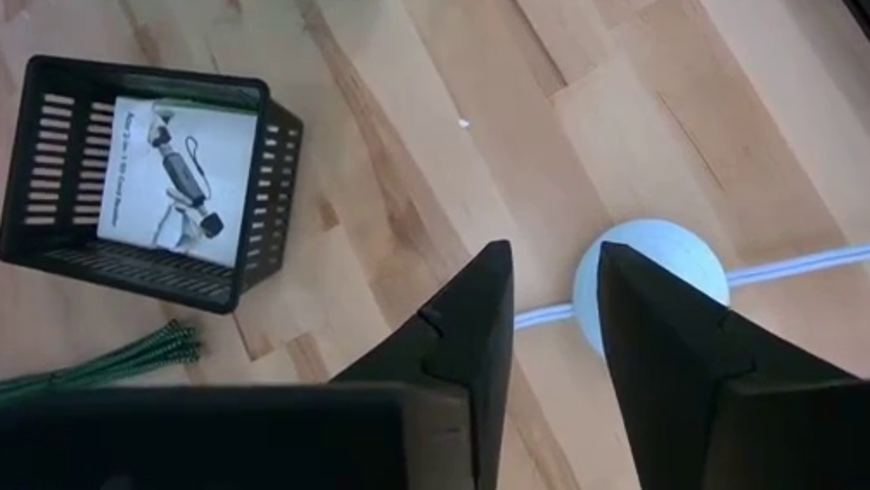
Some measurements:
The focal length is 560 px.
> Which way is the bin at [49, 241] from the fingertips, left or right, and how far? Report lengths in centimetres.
27.0 left
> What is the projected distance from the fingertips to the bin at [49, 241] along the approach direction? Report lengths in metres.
0.183
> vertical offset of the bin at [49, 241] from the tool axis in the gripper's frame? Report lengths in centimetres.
8.8 down
